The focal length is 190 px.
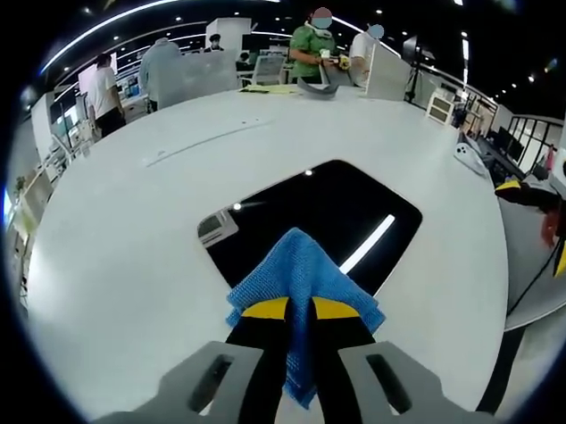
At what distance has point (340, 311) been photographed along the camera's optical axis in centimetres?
8.5

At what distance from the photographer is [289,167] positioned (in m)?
0.26

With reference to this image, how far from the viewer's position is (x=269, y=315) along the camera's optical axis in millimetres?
85

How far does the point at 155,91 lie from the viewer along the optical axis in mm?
630

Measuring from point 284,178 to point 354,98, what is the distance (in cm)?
81.3

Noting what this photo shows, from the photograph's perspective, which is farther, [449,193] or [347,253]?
[449,193]

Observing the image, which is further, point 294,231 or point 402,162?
point 402,162

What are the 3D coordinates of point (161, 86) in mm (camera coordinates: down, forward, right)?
(-621, 632, -616)

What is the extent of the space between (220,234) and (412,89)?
7.243 feet

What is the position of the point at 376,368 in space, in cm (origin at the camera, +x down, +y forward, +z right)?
(5.6, 4.4, 3.2)

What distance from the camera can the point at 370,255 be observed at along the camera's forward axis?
0.514 feet

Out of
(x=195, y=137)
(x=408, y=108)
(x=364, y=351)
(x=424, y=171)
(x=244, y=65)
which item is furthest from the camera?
(x=244, y=65)

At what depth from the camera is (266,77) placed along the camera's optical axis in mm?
2125

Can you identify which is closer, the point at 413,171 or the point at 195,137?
the point at 413,171

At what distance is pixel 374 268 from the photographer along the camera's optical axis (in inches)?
5.81

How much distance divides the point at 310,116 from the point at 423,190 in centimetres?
33.7

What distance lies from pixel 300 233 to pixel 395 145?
361 millimetres

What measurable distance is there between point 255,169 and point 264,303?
0.645 feet

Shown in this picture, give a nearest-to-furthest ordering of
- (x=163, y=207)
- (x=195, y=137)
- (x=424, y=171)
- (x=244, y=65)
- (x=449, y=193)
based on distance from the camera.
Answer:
(x=163, y=207)
(x=449, y=193)
(x=424, y=171)
(x=195, y=137)
(x=244, y=65)

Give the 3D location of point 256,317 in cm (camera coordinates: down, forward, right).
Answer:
(5.2, 8.3, -1.4)

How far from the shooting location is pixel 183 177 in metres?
0.25

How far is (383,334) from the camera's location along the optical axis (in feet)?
0.36

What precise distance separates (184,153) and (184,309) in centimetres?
27.5
